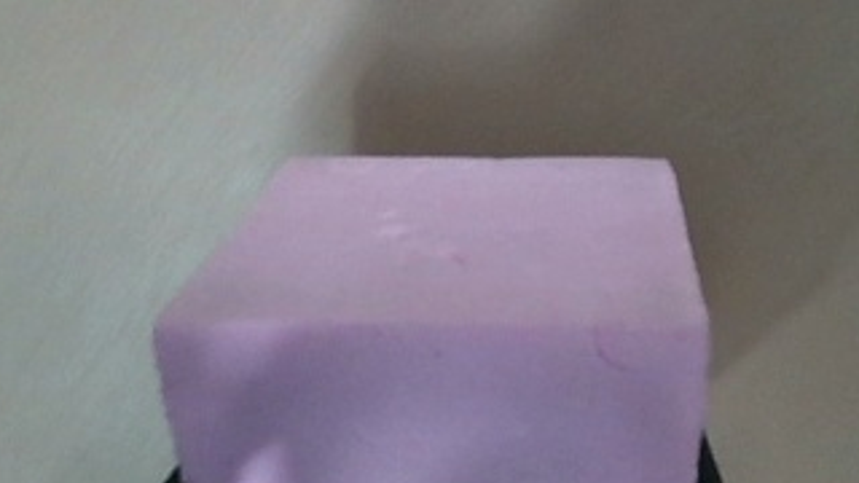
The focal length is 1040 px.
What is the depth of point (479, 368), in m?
0.12
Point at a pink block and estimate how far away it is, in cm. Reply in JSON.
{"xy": [436, 366], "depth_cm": 12.0}
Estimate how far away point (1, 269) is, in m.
0.20
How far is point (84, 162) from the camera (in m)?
0.20
